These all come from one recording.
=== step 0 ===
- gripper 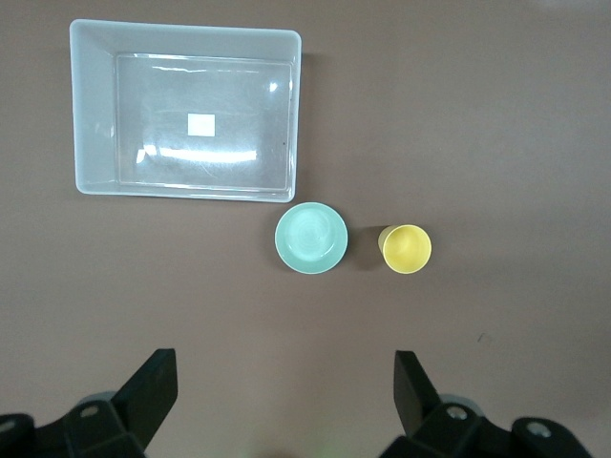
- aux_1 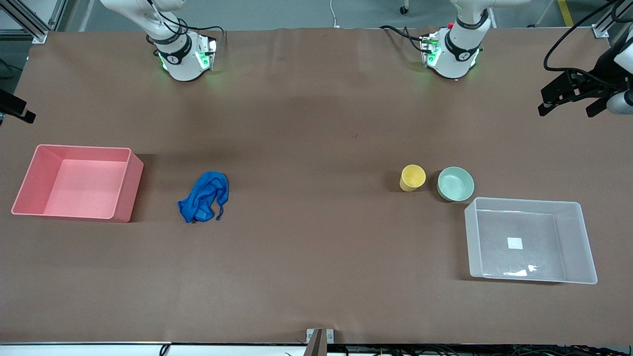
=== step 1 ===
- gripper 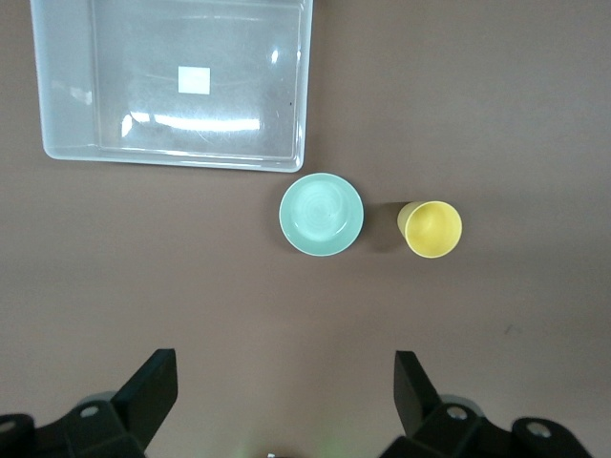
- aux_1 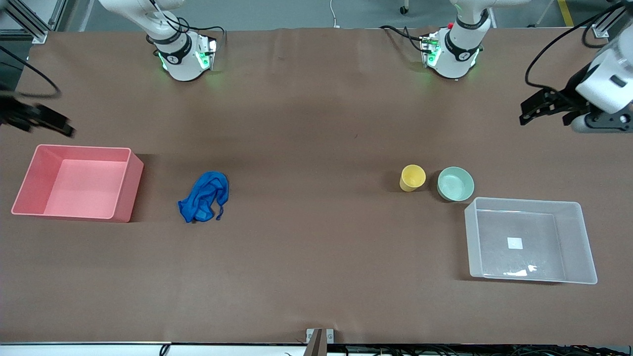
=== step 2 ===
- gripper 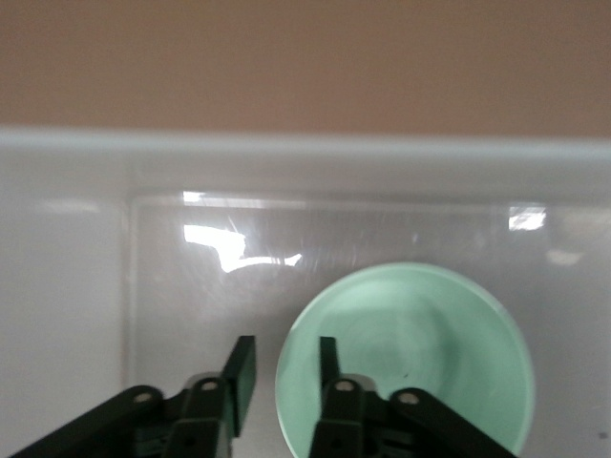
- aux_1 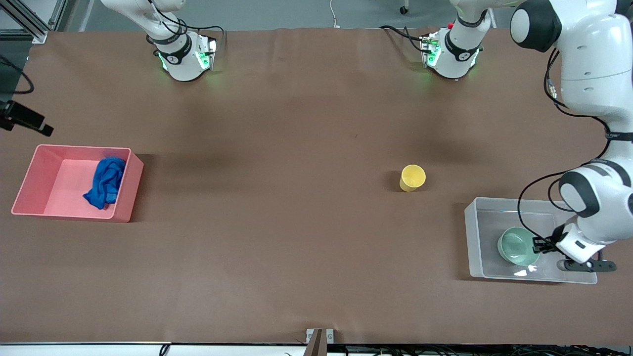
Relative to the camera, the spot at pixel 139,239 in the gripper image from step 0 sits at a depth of 64.6 cm.
